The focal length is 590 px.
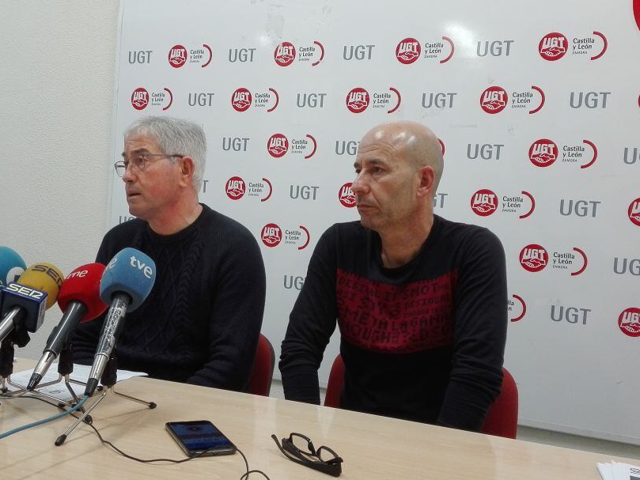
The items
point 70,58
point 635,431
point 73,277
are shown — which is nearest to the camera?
point 73,277

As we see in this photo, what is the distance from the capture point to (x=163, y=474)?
950 mm

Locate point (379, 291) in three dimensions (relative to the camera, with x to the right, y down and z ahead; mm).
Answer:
(176, 152, 1758)

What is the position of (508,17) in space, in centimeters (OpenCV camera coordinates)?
(73, -87, 231)

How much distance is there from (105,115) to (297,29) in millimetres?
1116

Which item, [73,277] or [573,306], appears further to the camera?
[573,306]

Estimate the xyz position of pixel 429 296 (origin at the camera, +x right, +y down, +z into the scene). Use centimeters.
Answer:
(32, 16, 171)

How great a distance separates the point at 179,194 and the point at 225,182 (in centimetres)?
76

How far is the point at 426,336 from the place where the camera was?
1.69 m

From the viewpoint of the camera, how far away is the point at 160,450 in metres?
1.05

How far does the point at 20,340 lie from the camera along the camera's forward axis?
1.09 metres

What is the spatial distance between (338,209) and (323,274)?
758 millimetres

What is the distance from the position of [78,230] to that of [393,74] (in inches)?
70.9

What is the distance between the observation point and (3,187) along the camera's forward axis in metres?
3.26

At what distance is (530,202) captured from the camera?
2288mm

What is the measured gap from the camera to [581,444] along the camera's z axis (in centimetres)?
224

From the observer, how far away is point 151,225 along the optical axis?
204cm

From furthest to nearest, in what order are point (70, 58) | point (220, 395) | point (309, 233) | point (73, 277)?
point (70, 58)
point (309, 233)
point (220, 395)
point (73, 277)

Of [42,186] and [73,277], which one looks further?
[42,186]

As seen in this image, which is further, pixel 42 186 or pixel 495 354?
pixel 42 186

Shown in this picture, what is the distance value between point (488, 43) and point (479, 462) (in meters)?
1.76

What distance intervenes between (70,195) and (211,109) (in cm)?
94

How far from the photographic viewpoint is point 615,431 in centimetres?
217
